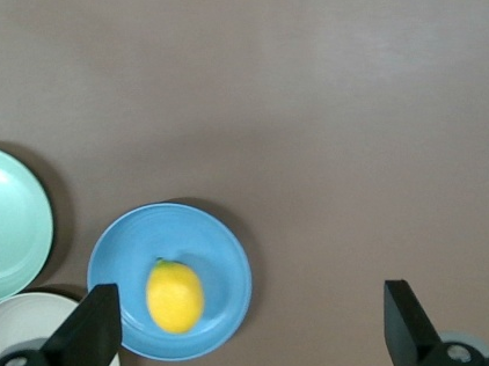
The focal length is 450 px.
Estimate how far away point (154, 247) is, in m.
0.56
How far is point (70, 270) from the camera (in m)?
0.57
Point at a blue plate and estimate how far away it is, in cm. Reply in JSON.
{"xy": [181, 233], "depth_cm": 55.7}
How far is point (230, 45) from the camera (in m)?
0.55
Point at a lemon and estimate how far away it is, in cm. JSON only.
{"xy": [173, 284], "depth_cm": 50.9}
